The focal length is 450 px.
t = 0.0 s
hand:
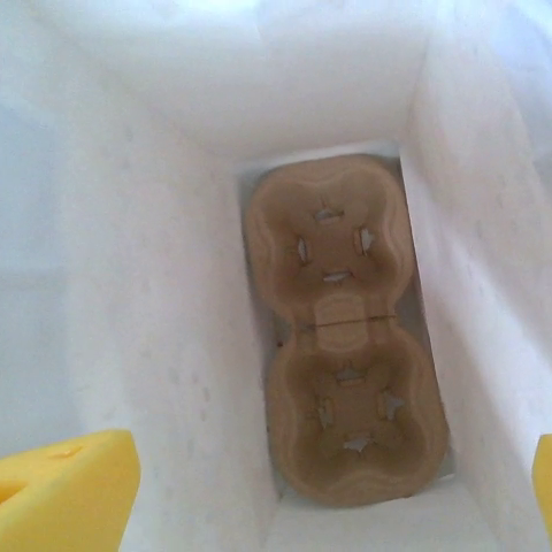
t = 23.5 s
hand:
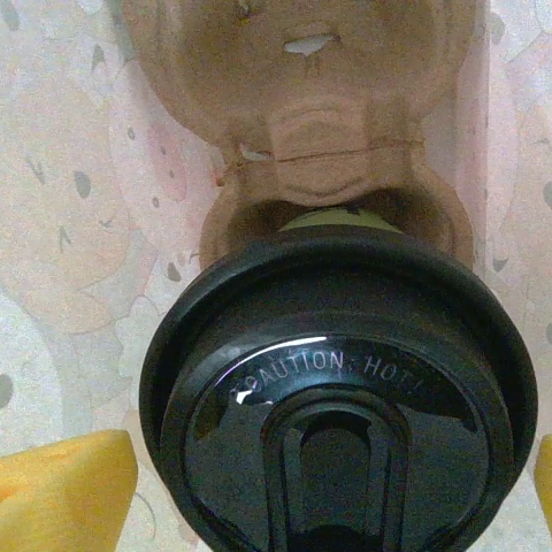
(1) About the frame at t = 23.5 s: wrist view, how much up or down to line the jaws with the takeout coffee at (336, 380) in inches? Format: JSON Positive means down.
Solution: {"down_in": -1}
